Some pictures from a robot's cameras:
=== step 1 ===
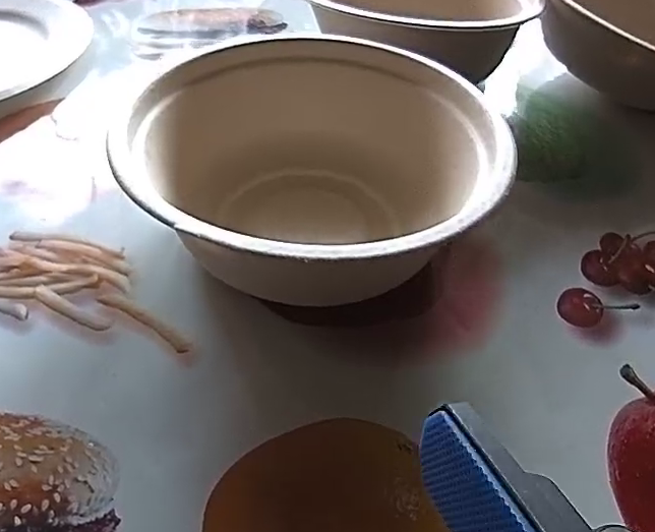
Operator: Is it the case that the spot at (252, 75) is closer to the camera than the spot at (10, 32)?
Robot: Yep
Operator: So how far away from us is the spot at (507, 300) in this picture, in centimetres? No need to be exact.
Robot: 21
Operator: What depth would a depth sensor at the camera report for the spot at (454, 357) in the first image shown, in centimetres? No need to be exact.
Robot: 19
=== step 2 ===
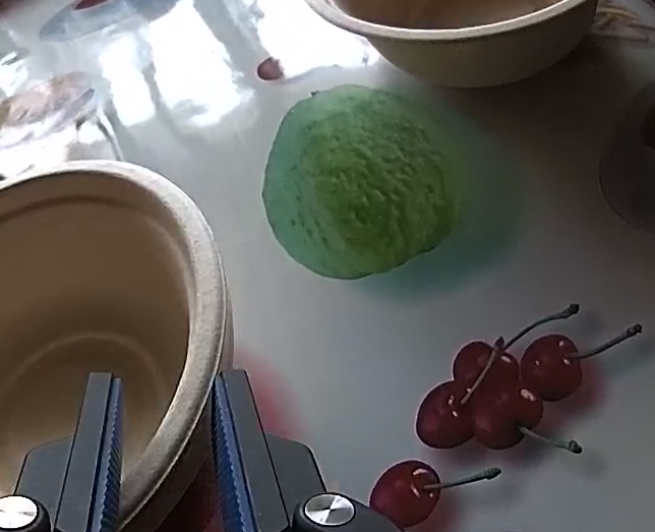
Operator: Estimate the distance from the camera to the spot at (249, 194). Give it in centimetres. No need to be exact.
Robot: 23
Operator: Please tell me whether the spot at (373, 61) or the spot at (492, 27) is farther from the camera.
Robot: spot at (373, 61)
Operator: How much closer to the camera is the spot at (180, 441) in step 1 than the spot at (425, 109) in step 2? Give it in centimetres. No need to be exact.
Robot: 7
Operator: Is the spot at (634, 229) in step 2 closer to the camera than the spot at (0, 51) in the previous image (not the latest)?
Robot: Yep
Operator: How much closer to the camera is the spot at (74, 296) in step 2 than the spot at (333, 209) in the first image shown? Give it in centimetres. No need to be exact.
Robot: 5
